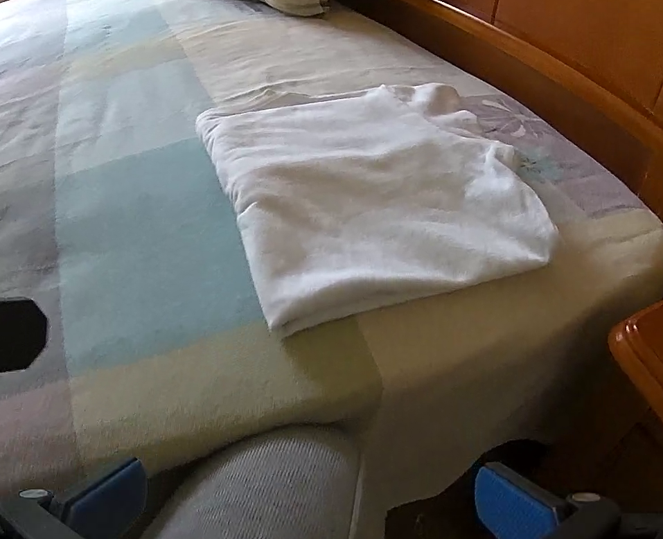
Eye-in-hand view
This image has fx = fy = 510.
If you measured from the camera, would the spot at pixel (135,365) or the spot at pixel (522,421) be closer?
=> The spot at pixel (135,365) is closer to the camera.
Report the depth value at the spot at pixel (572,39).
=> 18.8 in or so.
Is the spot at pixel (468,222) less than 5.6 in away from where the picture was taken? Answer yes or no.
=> no
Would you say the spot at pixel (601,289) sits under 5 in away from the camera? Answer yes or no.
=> no
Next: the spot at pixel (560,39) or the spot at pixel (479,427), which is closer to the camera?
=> Pretty sure it's the spot at pixel (479,427).
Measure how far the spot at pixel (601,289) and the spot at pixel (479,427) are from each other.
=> Roughly 5.5 in in a straight line.
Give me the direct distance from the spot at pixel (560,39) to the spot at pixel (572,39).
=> Looks like 0.7 in.
